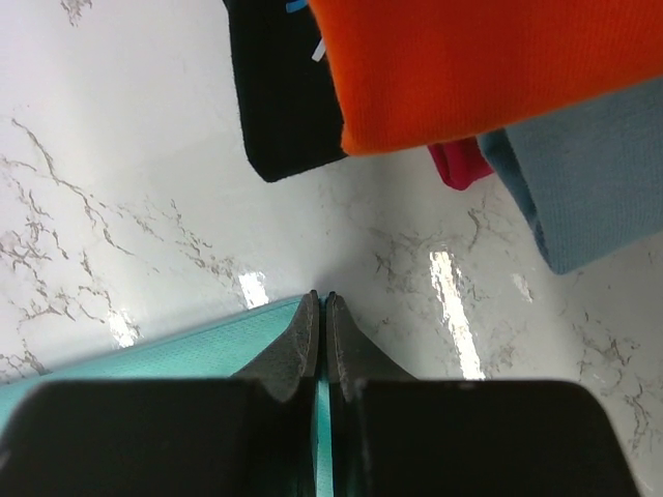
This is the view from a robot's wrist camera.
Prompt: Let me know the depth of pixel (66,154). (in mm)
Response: Around 159 millimeters

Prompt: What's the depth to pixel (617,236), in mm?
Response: Around 79 millimeters

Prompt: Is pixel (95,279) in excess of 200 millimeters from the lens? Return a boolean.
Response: False

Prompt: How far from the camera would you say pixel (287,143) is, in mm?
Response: Around 112 millimeters

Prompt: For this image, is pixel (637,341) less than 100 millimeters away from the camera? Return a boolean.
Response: False

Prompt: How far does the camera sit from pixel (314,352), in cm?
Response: Around 9.4 centimeters

